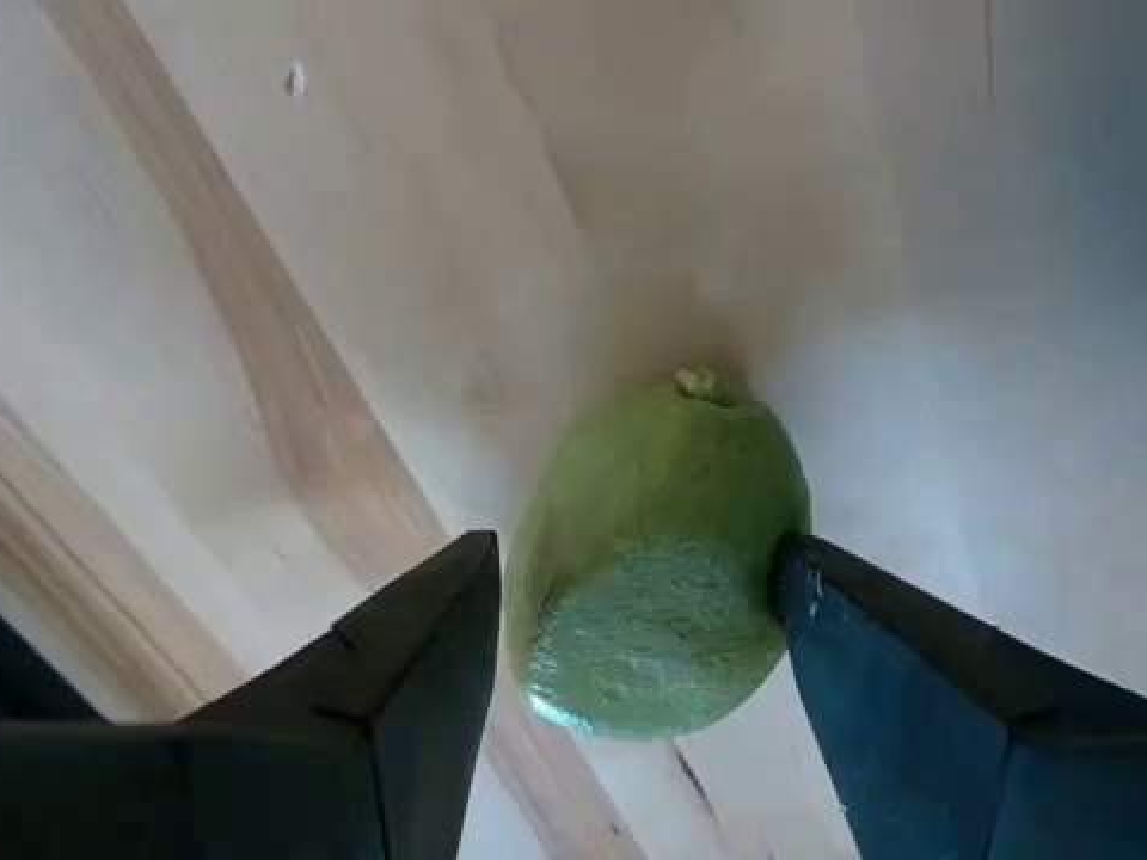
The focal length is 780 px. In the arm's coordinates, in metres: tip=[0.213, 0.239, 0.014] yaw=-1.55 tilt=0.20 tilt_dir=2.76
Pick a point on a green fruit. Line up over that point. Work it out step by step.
Green fruit: pixel (653, 557)
Going straight down, the gripper lands at: (652, 571)
Error right in the image ≈ -0.001 m
Error up in the image ≈ 0.008 m
Image right, in the arm's axes = (cos(yaw), sin(yaw)) = (cos(-1.55), sin(-1.55)) = (0.021, -1.000)
Image up, in the arm's axes = (-sin(yaw), cos(yaw)) = (1.000, 0.021)
Move = error right × image right + error up × image up = -0.001 × (0.021, -1.000) + 0.008 × (1.000, 0.021) = (0.008, 0.001) m
Target = tip + move = (0.213, 0.239) + (0.008, 0.001) = (0.221, 0.240) m
Length of the move = √(0.008² + 0.001²) = 0.008 m
Lined up before the move (within 0.02 m)? 0.008 < 0.02, so yes
